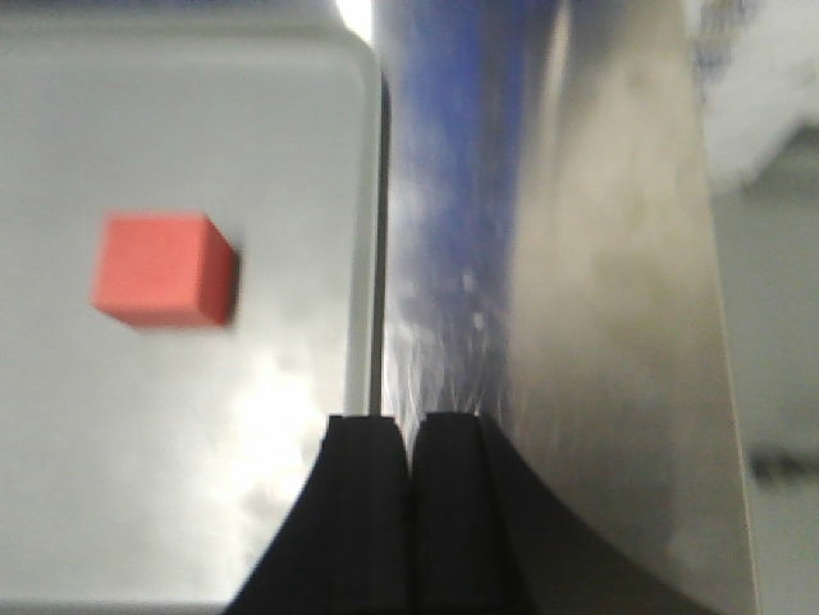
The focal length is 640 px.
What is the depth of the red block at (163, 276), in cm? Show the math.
Actual size: about 4.0 cm
Edge pixels: (163, 214), (163, 326)
Apparent size = 326 - 214 = 112 px
Depth = focal length * actual size / apparent size = 640 * 4.0 / 112 = 22.9 cm
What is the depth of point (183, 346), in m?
0.249
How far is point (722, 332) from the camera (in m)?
0.243
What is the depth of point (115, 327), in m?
0.251
